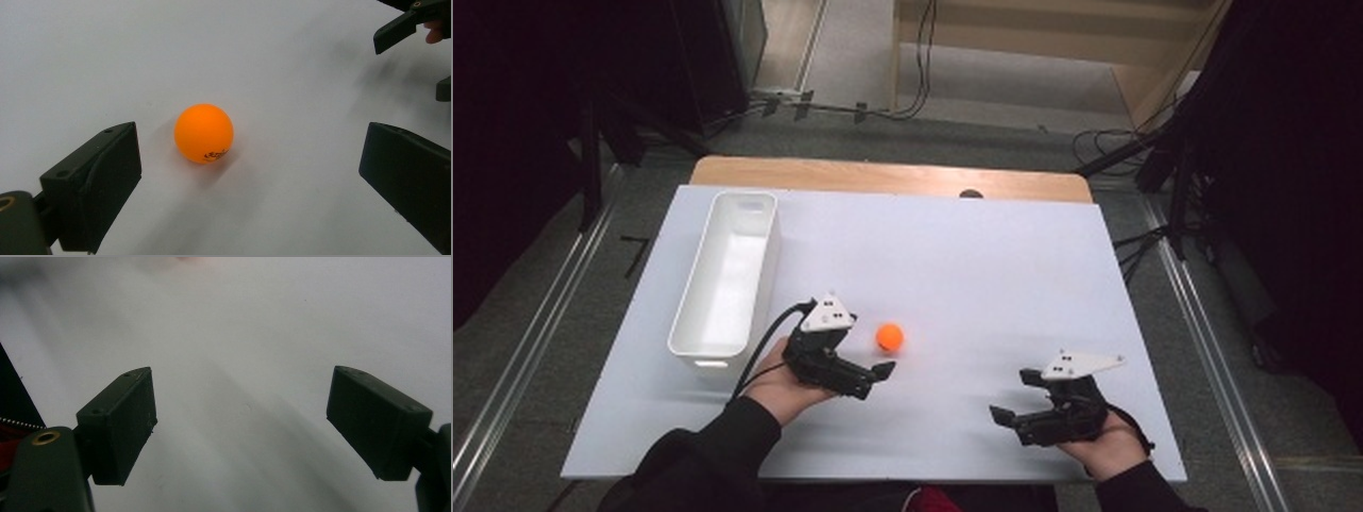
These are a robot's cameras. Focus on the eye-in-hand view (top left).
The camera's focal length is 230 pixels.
Does a 50 mm opening suffice to grasp the ball @ (204, 132) across its width?
Answer:
yes
Report the depth value at the ball @ (204, 132).
Answer:
roughly 143 mm
